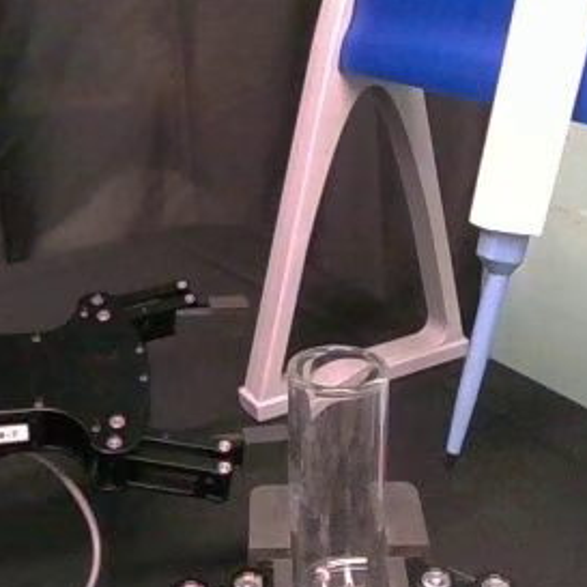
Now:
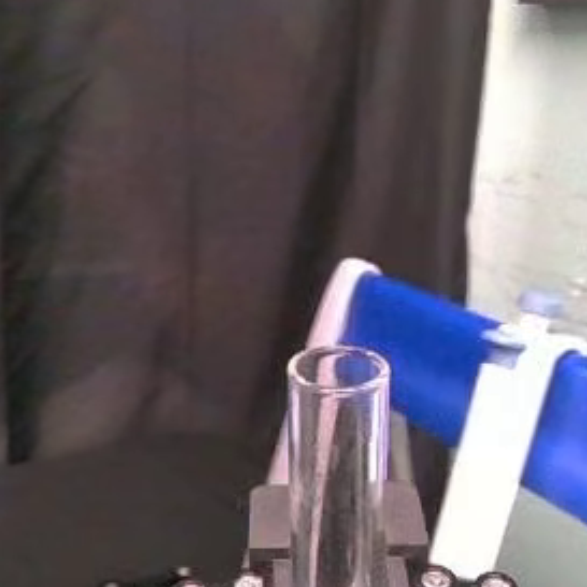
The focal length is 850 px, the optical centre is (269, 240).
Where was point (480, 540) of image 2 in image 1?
[529, 187]
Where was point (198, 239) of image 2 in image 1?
[190, 5]
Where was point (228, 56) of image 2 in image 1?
out of view
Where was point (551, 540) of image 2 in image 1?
out of view
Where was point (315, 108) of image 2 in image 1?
out of view
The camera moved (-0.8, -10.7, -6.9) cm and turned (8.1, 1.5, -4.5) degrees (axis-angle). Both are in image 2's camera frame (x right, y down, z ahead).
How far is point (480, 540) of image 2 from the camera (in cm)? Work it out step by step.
Match in image 1: (529, 187)
Lens distortion: small
With the camera's turn undone = (529, 187) rotated by (-8.1, -1.5, 4.5) degrees = (504, 327)
Shift in y = 327 - 540 = -213 px
Pixels from centre = 327 - 240 = 87 px
Depth = (focal length * move down - pixels from centre * move ahead) / shift = (850 * (-10.7) - 87 * (-6.9)) / (-213) = (-9095 - (-600.3)) / (-213) = -8494.7 / (-213) = 39.9 cm
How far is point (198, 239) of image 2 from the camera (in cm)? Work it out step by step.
Match in image 1: (190, 5)
Lens distortion: small
With the camera's turn undone = (190, 5) rotated by (-8.1, -1.5, 4.5) degrees = (184, 124)
Shift in y = 124 - 239 = -115 px
Pixels from centre = 124 - 240 = -116 px
Depth = (focal length * move down - pixels from centre * move ahead) / shift = (850 * (-10.7) - (-116) * (-6.9)) / (-115) = (-9095 - 800.4) / (-115) = -9895.4 / (-115) = 86.0 cm
